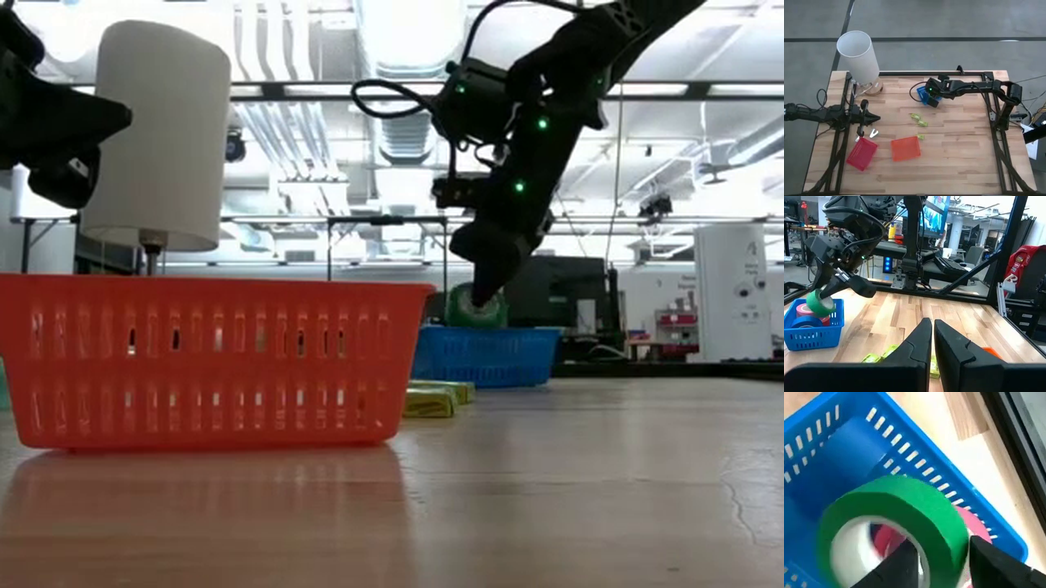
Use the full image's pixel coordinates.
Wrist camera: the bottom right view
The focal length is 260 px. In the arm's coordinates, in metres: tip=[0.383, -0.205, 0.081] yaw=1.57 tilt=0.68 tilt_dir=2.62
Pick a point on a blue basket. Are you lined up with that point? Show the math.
Blue basket: at (789, 484)
Going straight down, the gripper lands at: (949, 551)
Offset right in the image ≈ -0.071 m
Offset up in the image ≈ 0.041 m
Image right, in the arm's axes = (cos(yaw), sin(yaw)) = (cos(1.57), sin(1.57)) = (0.001, 1.000)
Image up, in the arm's axes = (-sin(yaw), cos(yaw)) = (-1.000, 0.001)
Move = offset right × image right + offset up × image up = -0.071 × (0.001, 1.000) + 0.041 × (-1.000, 0.001) = (-0.041, -0.071) m
Goal = tip + move = (0.383, -0.205) + (-0.041, -0.071) = (0.342, -0.276) m
Length of the move = √((-0.041)² + (-0.071)²) = 0.082 m
Lined up (within 0.02 m)? 0.082 ≥ 0.02, so no
